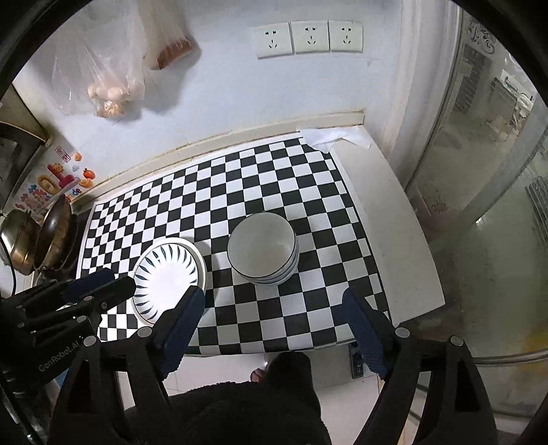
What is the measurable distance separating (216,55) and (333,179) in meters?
0.411

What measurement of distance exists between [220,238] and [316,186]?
0.248 meters

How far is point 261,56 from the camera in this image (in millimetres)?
363

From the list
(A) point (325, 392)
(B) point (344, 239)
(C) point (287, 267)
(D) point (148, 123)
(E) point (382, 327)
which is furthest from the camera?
(A) point (325, 392)

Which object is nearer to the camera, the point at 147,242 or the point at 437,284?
the point at 437,284

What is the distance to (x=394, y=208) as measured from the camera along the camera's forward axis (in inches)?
16.45

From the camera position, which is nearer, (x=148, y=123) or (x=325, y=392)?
(x=148, y=123)

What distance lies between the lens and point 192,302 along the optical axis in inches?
3.89

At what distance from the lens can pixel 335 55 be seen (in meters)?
0.367

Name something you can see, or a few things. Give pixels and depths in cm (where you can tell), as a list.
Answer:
- wok (54, 233)
- glass door (496, 170)
- bare white counter strip (387, 219): 41.0 cm
- metal pot (17, 239)

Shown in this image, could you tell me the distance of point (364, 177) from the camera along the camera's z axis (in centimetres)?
46.6

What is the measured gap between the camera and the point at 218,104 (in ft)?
1.551

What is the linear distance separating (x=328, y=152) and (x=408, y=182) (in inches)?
10.60

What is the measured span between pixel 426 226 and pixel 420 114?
12.26 inches

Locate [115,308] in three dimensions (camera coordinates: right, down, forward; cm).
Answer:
(-41.4, 19.6, 41.3)

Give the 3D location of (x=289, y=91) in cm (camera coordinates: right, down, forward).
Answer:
(4.0, -37.1, 46.3)

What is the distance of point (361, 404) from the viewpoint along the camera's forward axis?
2.570 ft

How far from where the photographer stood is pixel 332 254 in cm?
39.8
